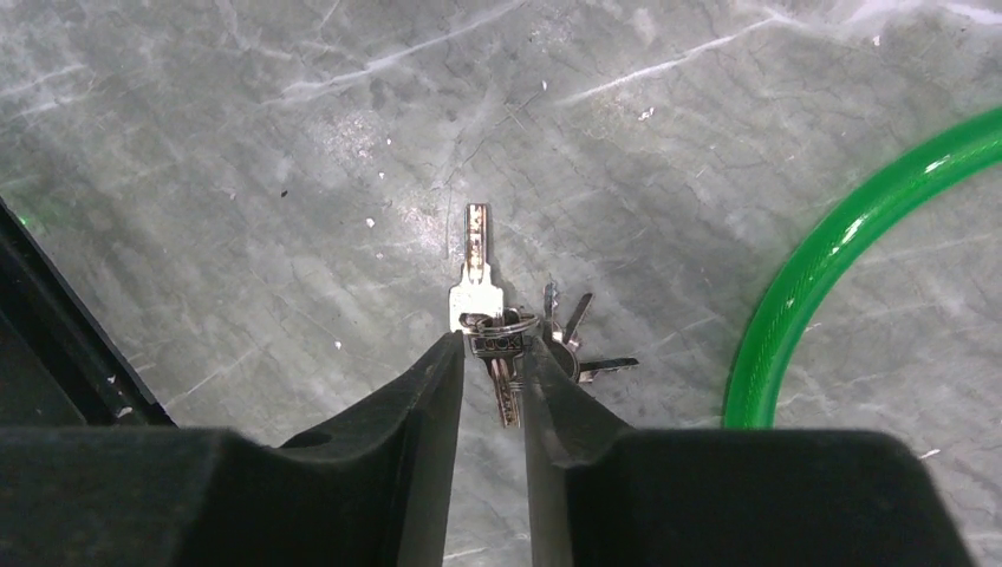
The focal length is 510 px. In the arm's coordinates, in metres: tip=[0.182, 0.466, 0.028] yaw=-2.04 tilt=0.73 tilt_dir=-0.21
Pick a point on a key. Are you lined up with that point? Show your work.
Key: at (474, 294)
Going straight down, the gripper lands at: (497, 337)
Error right in the image ~ -0.009 m
Error up in the image ~ 0.012 m
Image right, in the arm's axes = (cos(yaw), sin(yaw)) = (cos(-2.04), sin(-2.04)) = (-0.452, -0.892)
Image up, in the arm's axes = (-sin(yaw), cos(yaw)) = (0.892, -0.452)
Move = error right * image right + error up * image up = -0.009 * (-0.452, -0.892) + 0.012 * (0.892, -0.452) = (0.015, 0.003) m
Target = tip + move = (0.182, 0.466) + (0.015, 0.003) = (0.197, 0.469) m
Distance to move = sqrt(0.015**2 + 0.003**2) = 0.015 m
Lined up (within 0.02 m)? 0.015 < 0.02, so yes
